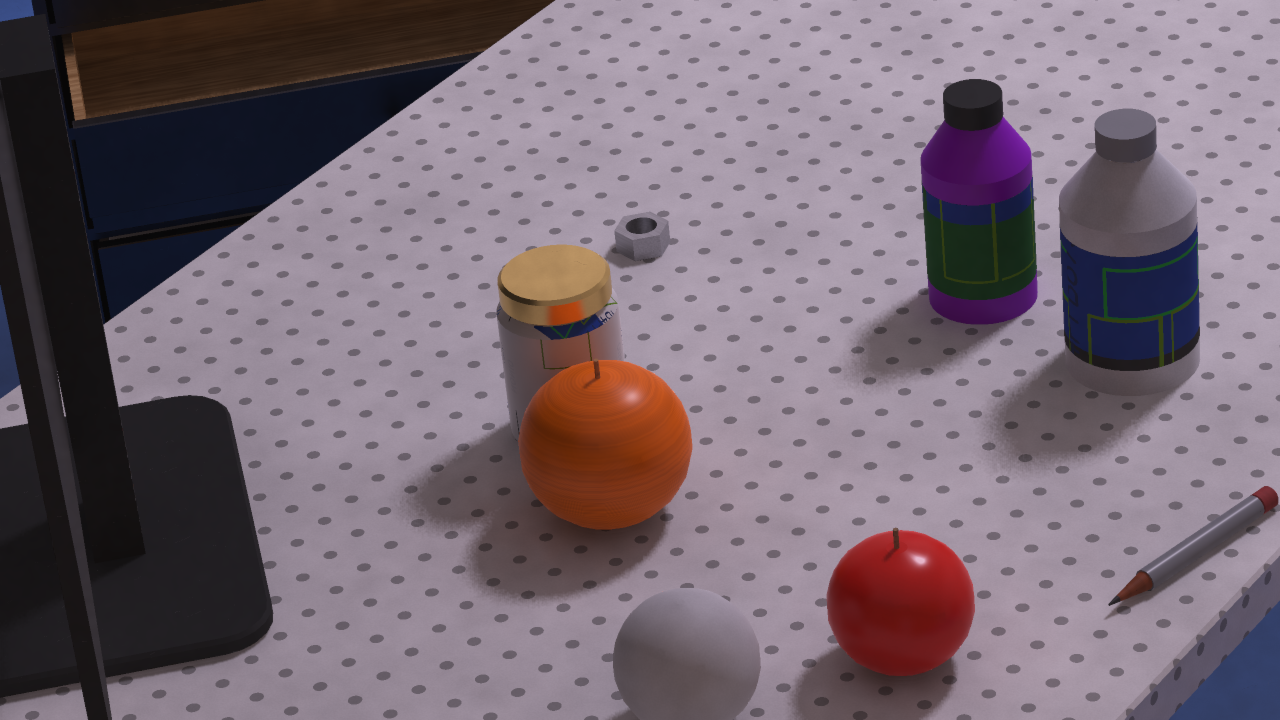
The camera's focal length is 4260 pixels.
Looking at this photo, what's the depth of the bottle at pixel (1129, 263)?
approx. 2.08 metres

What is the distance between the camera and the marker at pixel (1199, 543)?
approx. 2.00 metres

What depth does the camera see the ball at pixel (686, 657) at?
approx. 1.89 metres

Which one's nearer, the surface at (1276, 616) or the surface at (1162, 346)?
the surface at (1162, 346)

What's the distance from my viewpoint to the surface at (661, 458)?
approx. 2.03 metres

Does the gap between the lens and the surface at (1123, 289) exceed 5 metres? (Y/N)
N

